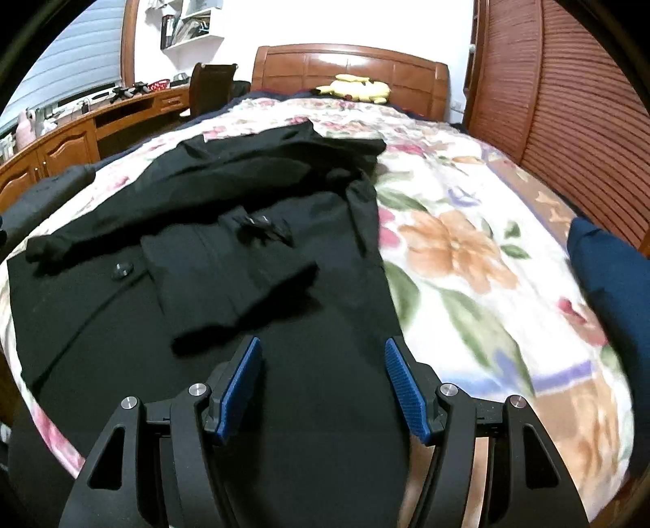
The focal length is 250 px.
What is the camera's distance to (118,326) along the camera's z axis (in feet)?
0.455

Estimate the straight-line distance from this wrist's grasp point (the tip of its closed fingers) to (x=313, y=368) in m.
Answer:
0.015

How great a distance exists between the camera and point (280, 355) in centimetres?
13.9

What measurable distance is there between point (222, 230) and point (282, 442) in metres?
0.183

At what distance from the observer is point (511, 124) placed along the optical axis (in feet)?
2.479

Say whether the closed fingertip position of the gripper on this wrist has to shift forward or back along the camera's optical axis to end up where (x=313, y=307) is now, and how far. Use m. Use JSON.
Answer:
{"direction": "forward", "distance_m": 0.036}

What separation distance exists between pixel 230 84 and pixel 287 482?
2076mm

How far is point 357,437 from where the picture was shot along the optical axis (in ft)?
0.345

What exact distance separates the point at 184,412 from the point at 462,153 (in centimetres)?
83.1

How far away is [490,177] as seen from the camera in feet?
1.533

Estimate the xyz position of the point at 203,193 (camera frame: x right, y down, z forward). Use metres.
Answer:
(-0.139, -0.099, 0.250)

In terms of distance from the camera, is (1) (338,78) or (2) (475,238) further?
(1) (338,78)

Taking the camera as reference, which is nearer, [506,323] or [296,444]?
[296,444]

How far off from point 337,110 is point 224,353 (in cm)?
149.3

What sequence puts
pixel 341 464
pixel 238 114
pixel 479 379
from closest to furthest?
pixel 341 464 < pixel 479 379 < pixel 238 114

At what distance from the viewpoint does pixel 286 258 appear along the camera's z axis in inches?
6.52

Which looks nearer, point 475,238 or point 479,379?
point 479,379

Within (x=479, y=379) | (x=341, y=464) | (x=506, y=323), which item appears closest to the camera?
(x=341, y=464)

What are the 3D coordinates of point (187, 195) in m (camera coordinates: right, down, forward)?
(-0.155, -0.095, 0.243)

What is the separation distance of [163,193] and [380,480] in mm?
333

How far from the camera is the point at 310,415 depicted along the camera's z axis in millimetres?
114

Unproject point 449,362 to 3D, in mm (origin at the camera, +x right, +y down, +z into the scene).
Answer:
(84, 56, 151)

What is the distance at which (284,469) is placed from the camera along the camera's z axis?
0.092m

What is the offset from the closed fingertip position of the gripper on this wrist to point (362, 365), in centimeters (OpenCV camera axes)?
(1.9, 1.1, 0.5)

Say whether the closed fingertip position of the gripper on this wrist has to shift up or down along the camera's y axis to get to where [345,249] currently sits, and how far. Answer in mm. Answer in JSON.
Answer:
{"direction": "up", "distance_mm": 64}

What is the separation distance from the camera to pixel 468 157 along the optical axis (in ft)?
1.892

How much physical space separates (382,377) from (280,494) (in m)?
0.082
